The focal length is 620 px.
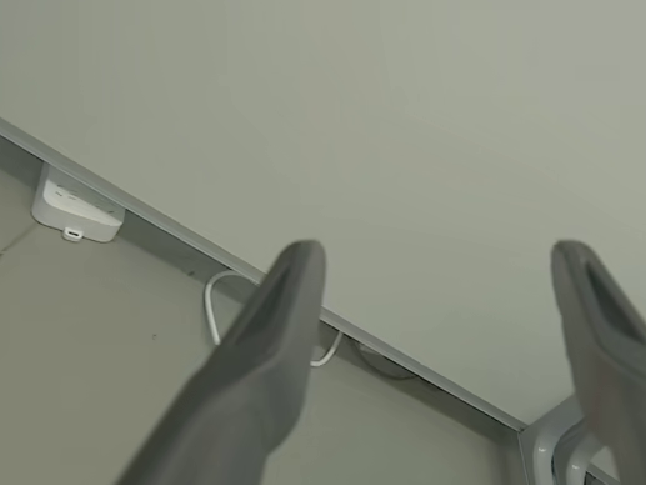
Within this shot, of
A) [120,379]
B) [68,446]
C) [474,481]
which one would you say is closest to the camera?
[68,446]

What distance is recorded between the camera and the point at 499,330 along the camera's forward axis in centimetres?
80.2

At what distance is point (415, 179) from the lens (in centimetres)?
68.9

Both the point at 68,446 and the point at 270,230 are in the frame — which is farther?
the point at 270,230

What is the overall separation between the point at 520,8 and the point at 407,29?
0.371ft

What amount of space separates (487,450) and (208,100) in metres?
0.667

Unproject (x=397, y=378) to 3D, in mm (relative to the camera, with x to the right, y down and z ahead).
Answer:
(116, 207, 933)

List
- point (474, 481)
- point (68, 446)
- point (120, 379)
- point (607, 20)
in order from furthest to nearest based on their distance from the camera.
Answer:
1. point (474, 481)
2. point (120, 379)
3. point (68, 446)
4. point (607, 20)

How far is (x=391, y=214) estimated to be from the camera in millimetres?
720

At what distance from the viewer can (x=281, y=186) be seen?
0.723m

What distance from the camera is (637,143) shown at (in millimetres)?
616

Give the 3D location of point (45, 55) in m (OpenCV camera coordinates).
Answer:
(-0.277, -0.191, 0.677)

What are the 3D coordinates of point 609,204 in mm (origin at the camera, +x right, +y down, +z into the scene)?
(335, -44, 664)

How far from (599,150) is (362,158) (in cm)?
26.6

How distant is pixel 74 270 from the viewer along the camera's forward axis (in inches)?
29.74

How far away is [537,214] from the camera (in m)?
0.688

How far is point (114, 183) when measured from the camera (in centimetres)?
75.5

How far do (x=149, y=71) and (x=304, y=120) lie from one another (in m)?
0.162

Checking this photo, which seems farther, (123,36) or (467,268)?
(467,268)

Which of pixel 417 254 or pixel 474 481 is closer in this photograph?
pixel 417 254

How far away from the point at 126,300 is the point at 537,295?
1.633ft

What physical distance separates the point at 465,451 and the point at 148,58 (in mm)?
689

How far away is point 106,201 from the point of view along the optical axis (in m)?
0.800
